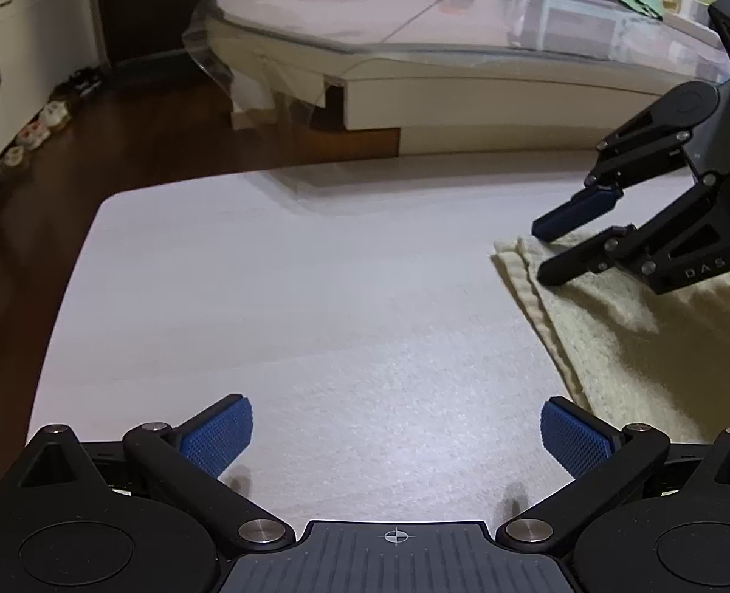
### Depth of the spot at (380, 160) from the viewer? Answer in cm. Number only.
34.5

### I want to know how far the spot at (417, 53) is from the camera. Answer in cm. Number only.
28.1

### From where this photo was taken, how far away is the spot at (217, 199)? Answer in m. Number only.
0.305

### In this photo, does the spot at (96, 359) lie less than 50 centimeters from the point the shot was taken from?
Yes

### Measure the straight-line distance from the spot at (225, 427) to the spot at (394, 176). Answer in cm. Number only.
25.0

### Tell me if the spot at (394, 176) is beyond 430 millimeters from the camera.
No

